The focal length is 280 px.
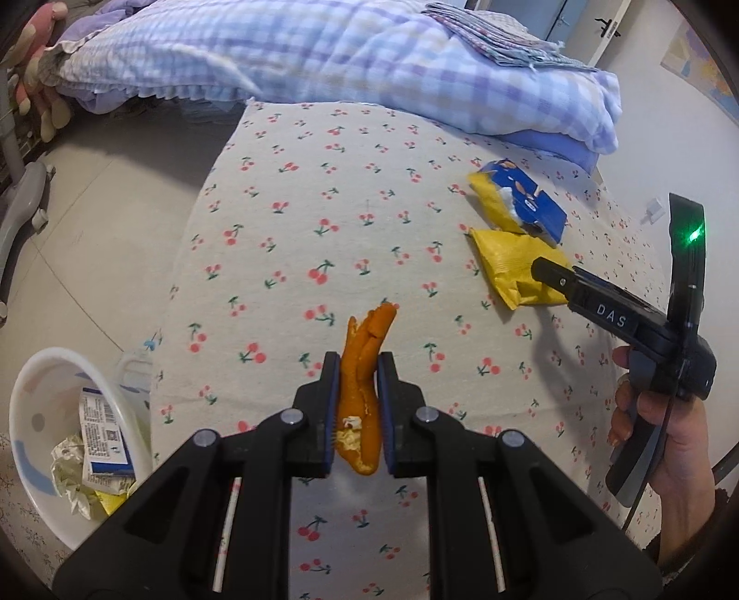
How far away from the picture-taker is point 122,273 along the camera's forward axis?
45.9 cm

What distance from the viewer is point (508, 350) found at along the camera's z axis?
18.1 cm

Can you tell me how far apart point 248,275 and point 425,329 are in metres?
0.121

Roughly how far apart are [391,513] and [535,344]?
158 mm

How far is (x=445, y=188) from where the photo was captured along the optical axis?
237 millimetres

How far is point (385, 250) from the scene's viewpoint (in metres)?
0.197

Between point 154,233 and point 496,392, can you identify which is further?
point 154,233

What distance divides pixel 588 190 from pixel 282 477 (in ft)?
1.532

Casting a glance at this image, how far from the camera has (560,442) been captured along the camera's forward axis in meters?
0.155

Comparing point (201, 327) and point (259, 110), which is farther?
point (259, 110)

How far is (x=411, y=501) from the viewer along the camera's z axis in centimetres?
12.9

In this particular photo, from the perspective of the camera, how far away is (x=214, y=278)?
0.175 meters

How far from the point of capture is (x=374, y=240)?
7.83 inches

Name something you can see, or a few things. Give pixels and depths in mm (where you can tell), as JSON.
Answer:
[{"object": "yellow wrapper", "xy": [517, 266], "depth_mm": 194}, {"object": "cherry-print bed sheet", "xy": [324, 208], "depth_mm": 205}, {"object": "orange peel", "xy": [365, 369], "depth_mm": 111}, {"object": "white bin", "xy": [28, 416]}]

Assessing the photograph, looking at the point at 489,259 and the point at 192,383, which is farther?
the point at 489,259

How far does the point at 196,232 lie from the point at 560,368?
30.6 cm

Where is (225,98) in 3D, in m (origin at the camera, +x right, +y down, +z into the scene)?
(-0.240, -0.348, 0.387)

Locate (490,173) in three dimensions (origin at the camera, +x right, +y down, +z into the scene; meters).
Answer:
(0.122, -0.109, 0.227)
